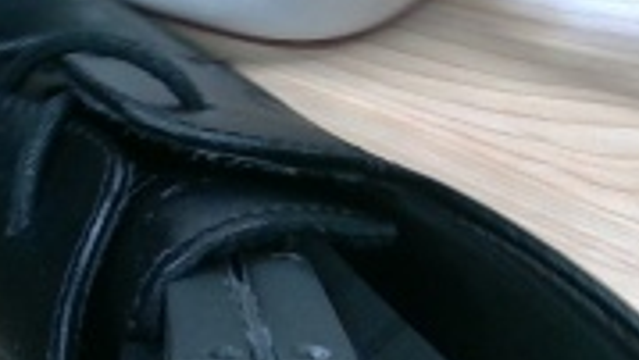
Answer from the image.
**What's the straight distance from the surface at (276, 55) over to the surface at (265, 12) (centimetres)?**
1.5 centimetres

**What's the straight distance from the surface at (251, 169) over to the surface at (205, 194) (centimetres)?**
0.8 centimetres

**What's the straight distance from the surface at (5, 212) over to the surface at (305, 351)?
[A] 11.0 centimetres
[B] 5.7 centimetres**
B

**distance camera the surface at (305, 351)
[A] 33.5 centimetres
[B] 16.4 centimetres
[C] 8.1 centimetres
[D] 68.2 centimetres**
C

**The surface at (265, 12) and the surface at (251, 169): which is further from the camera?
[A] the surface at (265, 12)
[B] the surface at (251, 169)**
A

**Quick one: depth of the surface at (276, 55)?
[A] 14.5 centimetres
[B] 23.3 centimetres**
B

